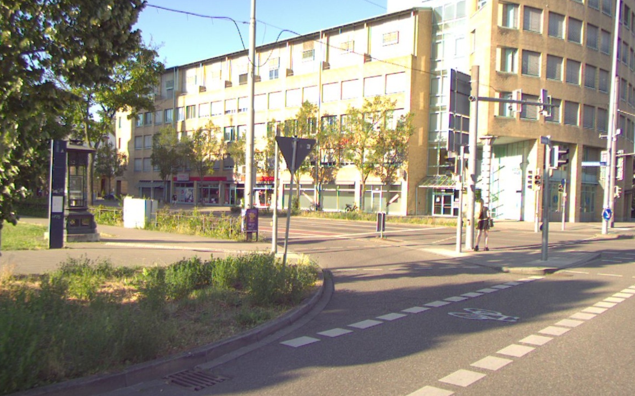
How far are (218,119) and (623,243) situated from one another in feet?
186

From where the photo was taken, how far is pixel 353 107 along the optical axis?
171ft

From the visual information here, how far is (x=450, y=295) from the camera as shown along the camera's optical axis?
966 cm

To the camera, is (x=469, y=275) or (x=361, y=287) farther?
(x=469, y=275)

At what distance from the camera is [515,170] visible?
51.9 metres

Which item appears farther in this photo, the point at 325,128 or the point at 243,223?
the point at 325,128

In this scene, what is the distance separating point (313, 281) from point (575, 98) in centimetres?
4807

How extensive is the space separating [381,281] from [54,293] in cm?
645

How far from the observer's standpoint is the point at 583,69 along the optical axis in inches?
2027

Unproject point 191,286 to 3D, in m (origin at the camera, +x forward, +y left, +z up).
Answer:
(8.33, 1.98, -1.35)

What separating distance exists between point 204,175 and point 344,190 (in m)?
20.7

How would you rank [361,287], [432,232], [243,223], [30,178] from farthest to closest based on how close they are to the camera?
[432,232], [243,223], [361,287], [30,178]

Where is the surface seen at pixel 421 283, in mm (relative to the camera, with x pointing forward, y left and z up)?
(11151, -2025, -1644)

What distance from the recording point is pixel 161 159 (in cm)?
7251

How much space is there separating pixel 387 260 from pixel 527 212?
37.2 metres

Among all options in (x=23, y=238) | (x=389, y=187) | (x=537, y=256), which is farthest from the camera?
(x=389, y=187)

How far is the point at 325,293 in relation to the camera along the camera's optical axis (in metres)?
9.67

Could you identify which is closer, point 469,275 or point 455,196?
point 469,275

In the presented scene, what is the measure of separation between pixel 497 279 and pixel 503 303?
10.1ft

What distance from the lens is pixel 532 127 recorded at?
47754mm

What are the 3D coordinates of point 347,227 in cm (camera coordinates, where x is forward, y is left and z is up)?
(3036, -161, -159)

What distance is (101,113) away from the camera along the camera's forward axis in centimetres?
3205

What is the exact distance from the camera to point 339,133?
53.5 metres
